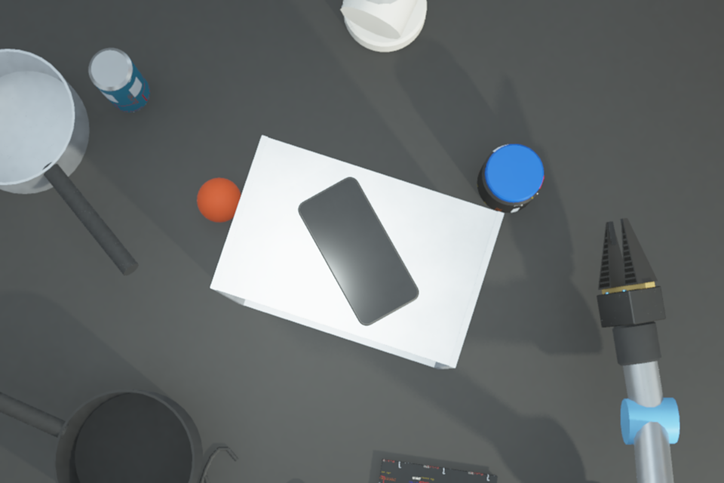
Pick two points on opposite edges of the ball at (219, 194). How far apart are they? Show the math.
Real size: about 5.4 cm
Edges: (211, 219), (225, 179)
Apparent size = sqrt((225 - 211)^2 + (219 - 179)^2) = 42 px
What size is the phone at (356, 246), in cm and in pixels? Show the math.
Real size: about 14.8 cm
Edges: (324, 189), (392, 312)
Apparent size = sqrt((392 - 324)^2 + (312 - 189)^2) = 141 px
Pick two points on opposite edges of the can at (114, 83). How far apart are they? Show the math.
Real size: about 5.1 cm
Edges: (104, 94), (134, 65)
Apparent size = sqrt((134 - 104)^2 + (94 - 65)^2) = 42 px
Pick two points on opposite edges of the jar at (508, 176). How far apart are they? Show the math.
Real size: about 7.5 cm
Edges: (488, 156), (531, 199)
Apparent size = sqrt((531 - 488)^2 + (199 - 156)^2) = 61 px
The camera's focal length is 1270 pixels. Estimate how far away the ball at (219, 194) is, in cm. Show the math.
Distance from the camera = focal length * real size / apparent size = 1270 * 5.4 / 42 = 163.3 cm
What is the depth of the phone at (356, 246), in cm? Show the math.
Distance from the camera = focal length * real size / apparent size = 1270 * 14.8 / 141 = 133.3 cm
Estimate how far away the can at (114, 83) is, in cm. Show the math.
Distance from the camera = focal length * real size / apparent size = 1270 * 5.1 / 42 = 154.2 cm
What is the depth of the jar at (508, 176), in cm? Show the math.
Distance from the camera = focal length * real size / apparent size = 1270 * 7.5 / 61 = 156.1 cm
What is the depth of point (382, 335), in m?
1.322
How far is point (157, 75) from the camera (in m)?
1.662
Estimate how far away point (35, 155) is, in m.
1.647
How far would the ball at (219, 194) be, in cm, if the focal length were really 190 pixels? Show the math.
Distance from the camera = focal length * real size / apparent size = 190 * 5.4 / 42 = 24.4 cm
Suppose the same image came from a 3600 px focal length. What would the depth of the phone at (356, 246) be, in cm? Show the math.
Distance from the camera = focal length * real size / apparent size = 3600 * 14.8 / 141 = 377.9 cm
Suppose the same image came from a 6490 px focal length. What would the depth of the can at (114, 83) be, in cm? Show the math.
Distance from the camera = focal length * real size / apparent size = 6490 * 5.1 / 42 = 788.1 cm
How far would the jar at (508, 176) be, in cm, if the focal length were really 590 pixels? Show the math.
Distance from the camera = focal length * real size / apparent size = 590 * 7.5 / 61 = 72.5 cm
